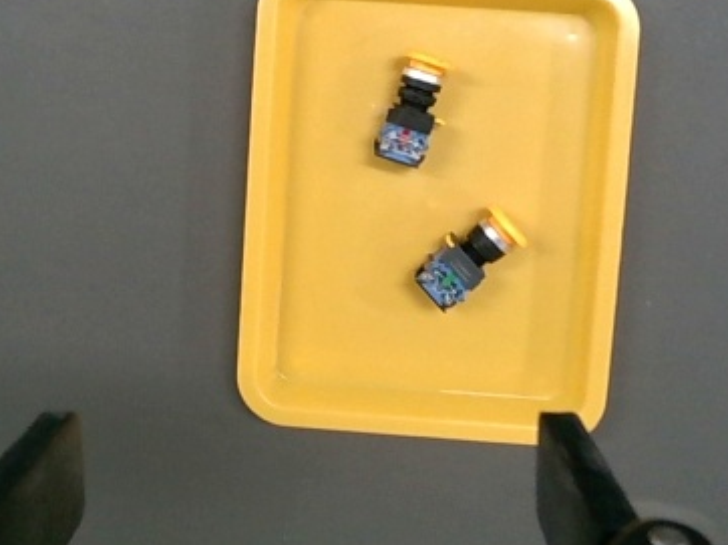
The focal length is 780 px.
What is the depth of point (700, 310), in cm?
57.3
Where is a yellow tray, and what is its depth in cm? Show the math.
Position in the image: (346, 348)
Opposite edges: (247, 189), (622, 215)
Apparent size = sqrt((622 - 247)^2 + (215 - 189)^2) = 376 px
Physical size: about 26.5 cm
Depth = focal length * physical size / apparent size = 780 * 26.5 / 376 = 55.0 cm
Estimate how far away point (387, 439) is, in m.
0.591
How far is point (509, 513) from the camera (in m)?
0.591
